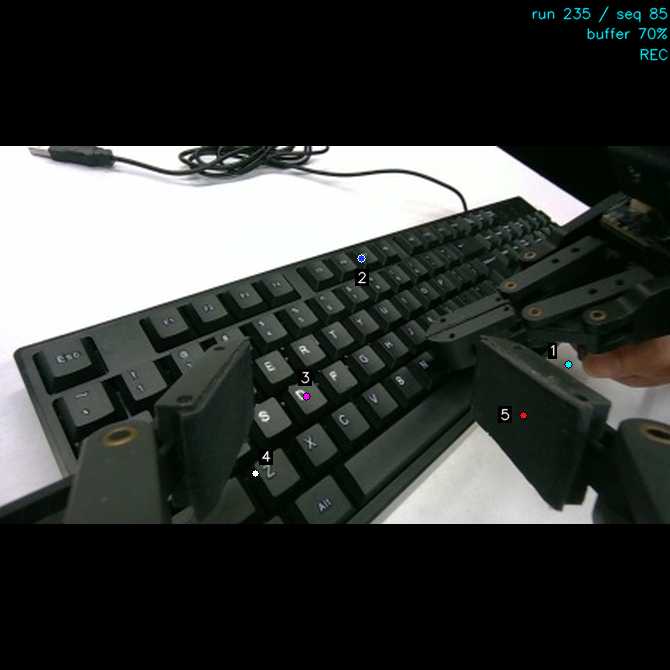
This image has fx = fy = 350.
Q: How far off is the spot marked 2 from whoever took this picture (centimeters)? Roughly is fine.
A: 22cm, roughly.
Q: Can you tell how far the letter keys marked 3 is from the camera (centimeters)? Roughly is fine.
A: I'd say 15cm.
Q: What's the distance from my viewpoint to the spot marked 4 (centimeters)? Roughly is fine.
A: 13cm or so.
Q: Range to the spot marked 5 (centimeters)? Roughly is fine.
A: Its depth is about 7cm.
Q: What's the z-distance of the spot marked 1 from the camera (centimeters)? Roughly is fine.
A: Somewhere near 25cm.
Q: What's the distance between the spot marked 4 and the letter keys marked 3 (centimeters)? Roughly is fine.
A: Just about 4cm.
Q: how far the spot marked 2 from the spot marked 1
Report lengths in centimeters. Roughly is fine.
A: Straight line: 17cm.
